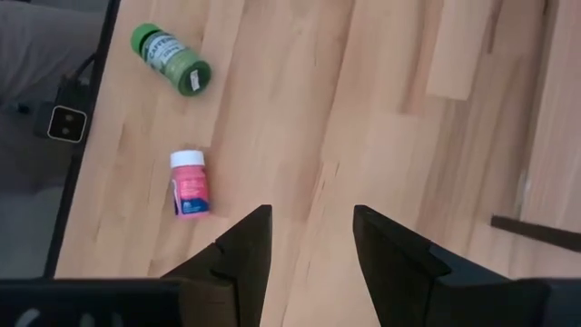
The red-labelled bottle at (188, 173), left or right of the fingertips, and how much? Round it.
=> 12 cm to the left
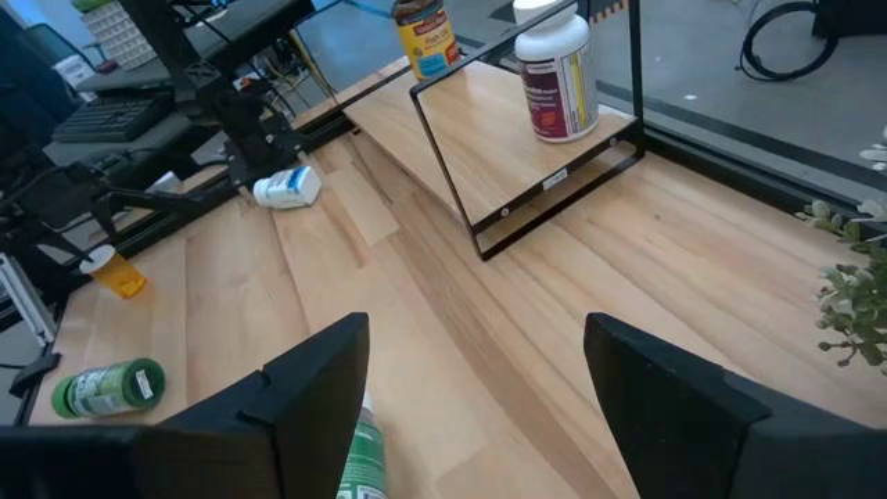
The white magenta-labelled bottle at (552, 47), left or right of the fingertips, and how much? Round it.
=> 8 cm to the right
